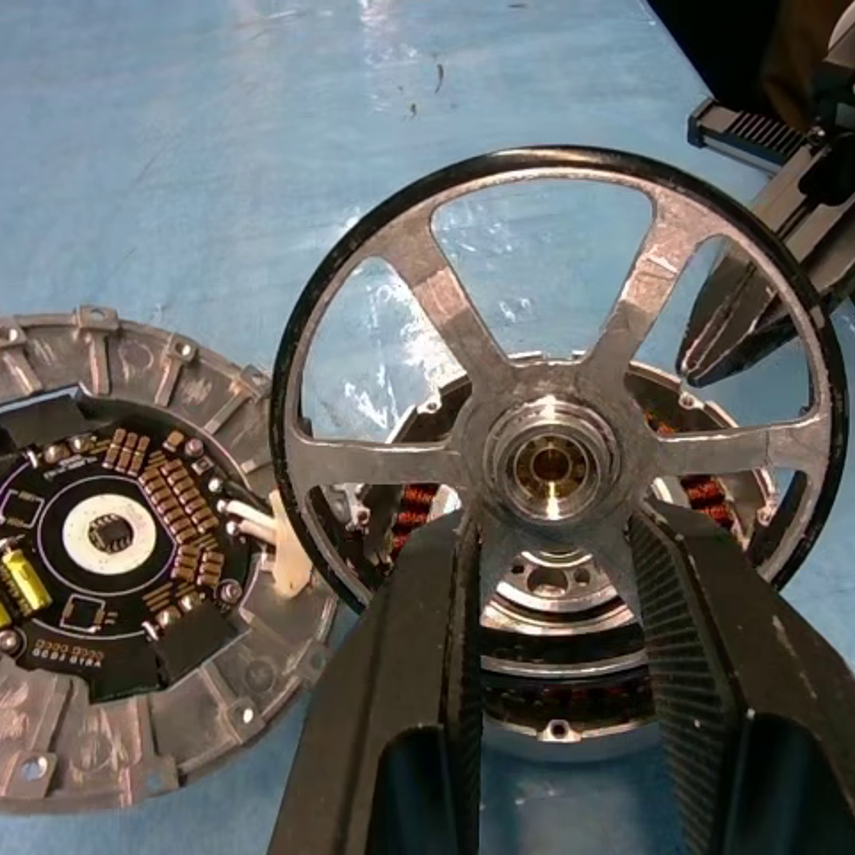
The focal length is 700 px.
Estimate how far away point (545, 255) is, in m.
0.25
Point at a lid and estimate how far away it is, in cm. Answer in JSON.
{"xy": [86, 554], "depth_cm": 12.6}
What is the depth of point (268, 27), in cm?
35.5
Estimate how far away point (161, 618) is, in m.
0.13
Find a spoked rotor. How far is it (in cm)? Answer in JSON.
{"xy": [554, 467], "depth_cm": 9.7}
